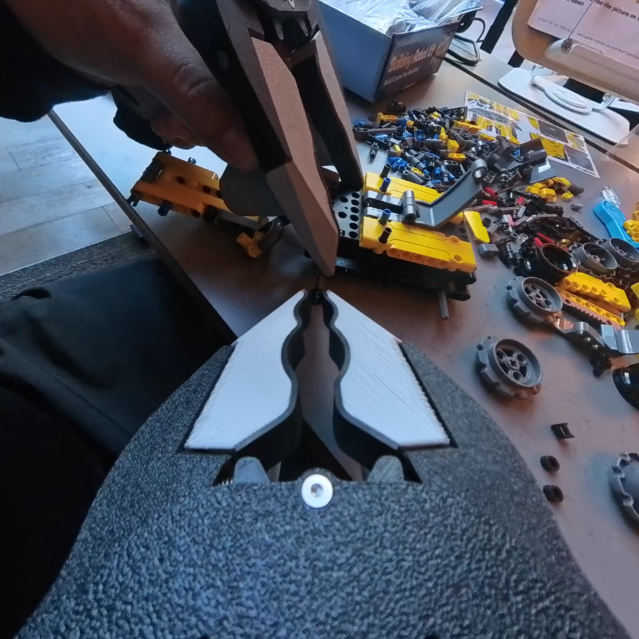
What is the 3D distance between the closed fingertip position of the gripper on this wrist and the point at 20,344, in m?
0.23

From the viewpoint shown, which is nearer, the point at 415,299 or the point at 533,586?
the point at 533,586

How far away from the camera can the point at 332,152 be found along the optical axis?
178 mm

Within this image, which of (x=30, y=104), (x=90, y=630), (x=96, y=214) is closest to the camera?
(x=90, y=630)

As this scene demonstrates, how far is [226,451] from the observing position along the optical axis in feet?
0.21

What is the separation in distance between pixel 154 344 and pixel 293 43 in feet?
0.74

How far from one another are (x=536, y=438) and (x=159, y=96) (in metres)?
0.25

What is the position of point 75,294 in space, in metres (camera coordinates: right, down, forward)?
(-0.212, -0.022, 0.233)

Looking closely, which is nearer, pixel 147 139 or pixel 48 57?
pixel 48 57

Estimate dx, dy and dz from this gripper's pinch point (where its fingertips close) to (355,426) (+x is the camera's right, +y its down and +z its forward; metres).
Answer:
(0.010, 0.041, -0.084)

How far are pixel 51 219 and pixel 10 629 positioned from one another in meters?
1.29

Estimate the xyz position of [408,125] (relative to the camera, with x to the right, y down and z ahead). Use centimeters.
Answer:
(10.1, -21.9, 30.2)

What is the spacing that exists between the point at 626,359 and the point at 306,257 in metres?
0.24

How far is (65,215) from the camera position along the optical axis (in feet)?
3.18

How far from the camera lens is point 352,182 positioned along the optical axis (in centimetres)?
19.0

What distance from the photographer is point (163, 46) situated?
0.10 meters

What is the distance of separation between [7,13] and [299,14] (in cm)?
11.6

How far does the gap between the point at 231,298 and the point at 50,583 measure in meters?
0.14

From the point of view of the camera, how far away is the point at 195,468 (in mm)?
59

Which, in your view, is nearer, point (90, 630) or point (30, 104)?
point (90, 630)

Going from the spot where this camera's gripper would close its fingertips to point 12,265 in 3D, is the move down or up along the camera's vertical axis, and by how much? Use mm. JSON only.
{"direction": "up", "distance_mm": 157}

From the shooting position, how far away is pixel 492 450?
0.206 feet

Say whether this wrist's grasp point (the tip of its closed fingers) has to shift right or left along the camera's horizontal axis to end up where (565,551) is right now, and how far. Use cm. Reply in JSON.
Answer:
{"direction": "right", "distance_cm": 4.5}

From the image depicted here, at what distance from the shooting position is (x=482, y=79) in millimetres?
462

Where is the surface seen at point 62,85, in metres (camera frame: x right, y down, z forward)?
(-0.129, -0.117, 0.134)

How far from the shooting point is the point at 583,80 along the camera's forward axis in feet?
1.20

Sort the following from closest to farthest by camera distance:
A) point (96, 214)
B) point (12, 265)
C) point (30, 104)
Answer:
point (30, 104) < point (12, 265) < point (96, 214)
